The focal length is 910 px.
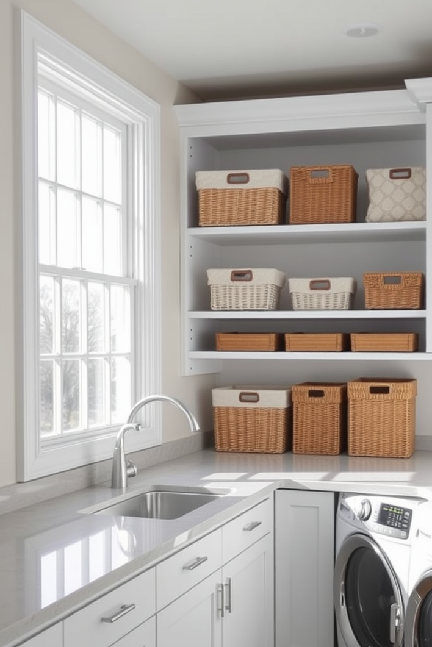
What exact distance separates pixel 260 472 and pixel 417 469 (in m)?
0.64

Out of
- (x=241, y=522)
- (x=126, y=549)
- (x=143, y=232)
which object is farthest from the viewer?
(x=143, y=232)

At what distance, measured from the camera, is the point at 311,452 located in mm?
4117

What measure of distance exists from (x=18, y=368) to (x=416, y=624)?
1501 mm

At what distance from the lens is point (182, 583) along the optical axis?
2.61m

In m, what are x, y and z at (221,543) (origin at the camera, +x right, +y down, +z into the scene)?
(0.02, 0.72, 2.94)

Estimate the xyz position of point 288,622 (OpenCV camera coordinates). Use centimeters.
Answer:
(29, 117, 350)

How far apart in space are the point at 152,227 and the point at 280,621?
1.69m

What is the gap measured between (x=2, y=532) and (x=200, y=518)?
603 millimetres

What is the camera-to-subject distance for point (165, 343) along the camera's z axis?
157 inches

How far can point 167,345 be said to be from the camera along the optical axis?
4.01 metres

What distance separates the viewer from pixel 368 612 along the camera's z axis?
327 centimetres

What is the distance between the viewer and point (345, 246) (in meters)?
4.38

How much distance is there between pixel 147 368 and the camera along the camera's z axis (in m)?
3.80

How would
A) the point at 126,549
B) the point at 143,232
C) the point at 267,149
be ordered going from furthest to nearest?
the point at 267,149 → the point at 143,232 → the point at 126,549

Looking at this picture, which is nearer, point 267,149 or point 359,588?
point 359,588

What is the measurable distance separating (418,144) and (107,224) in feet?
5.21

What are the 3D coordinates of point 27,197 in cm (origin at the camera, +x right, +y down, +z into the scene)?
(-59, -39, 288)

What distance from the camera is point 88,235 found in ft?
11.4

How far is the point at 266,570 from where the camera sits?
3.44 metres

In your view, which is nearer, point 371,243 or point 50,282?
point 50,282

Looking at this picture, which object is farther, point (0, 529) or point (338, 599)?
point (338, 599)

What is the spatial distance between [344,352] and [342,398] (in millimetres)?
229
